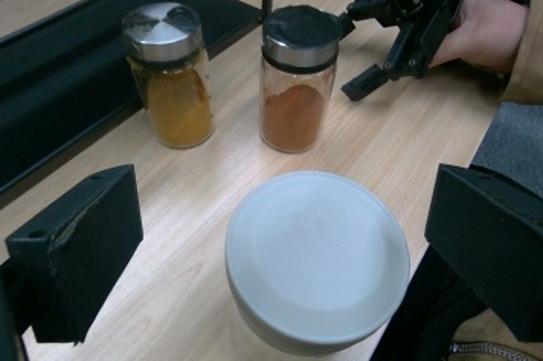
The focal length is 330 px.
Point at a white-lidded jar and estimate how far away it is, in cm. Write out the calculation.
Position in the image: (316, 259)
Edge pixels: (268, 182), (362, 339)
Apparent span = √((362 − 268)² + (339 − 182)²) = 183 px
Actual span ≈ 4.8 cm
Depth = focal length × actual span / apparent span = 330 × 4.8 / 183 = 8.7 cm
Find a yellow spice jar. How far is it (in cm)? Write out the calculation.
Position in the image: (170, 76)
Edge pixels: (135, 81), (205, 69)
Apparent span = √((205 − 135)² + (81 − 69)²) = 71 px
Actual span ≈ 4.7 cm
Depth = focal length × actual span / apparent span = 330 × 4.7 / 71 = 21.8 cm
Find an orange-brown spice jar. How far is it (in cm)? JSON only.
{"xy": [298, 79], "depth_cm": 20.9}
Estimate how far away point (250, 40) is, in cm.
35.8
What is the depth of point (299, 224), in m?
0.091
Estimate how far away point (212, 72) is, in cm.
32.3
